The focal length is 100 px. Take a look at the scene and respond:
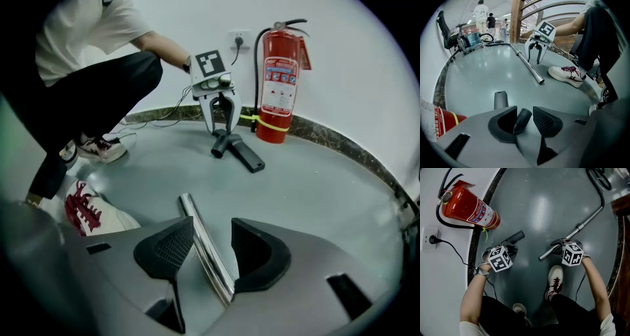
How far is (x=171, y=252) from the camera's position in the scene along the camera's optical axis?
0.06 m

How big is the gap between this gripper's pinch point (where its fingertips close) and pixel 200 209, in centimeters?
9.3

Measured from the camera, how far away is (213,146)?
0.29 m

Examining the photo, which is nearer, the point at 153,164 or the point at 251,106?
the point at 153,164

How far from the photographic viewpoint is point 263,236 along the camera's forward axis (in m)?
0.06

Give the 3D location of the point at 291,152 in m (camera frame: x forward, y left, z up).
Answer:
(0.319, -0.313, 0.067)

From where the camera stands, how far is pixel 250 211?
0.601ft

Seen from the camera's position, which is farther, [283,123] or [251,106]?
[251,106]

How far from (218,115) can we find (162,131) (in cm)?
32.5

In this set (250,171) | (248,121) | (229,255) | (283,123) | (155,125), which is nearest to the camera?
(229,255)

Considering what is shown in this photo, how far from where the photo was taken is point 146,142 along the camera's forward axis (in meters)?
0.42

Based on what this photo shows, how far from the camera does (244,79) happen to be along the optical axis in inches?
13.57

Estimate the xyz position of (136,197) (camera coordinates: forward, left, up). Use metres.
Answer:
(0.215, 0.188, -0.072)

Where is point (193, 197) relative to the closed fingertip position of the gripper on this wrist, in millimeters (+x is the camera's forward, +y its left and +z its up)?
(108, 31, -9)

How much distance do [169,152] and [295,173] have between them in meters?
0.42

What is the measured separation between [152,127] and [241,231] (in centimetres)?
71.5

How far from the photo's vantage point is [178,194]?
0.723 ft

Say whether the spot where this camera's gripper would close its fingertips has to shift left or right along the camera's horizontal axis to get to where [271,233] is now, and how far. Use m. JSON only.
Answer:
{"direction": "right", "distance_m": 0.057}

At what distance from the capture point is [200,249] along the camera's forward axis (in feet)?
0.45

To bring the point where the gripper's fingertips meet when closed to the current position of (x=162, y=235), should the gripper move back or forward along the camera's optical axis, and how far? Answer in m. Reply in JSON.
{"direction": "back", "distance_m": 0.052}

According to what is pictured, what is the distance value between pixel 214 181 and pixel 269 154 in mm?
217

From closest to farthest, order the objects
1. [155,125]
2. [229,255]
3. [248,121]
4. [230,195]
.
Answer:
[229,255] < [230,195] < [248,121] < [155,125]

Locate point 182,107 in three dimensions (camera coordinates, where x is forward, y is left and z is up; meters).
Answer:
(0.533, 0.166, 0.376)

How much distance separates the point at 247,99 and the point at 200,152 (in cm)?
35.5

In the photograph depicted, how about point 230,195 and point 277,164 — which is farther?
point 277,164

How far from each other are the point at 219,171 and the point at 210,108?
0.530 feet

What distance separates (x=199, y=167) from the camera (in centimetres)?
28.2
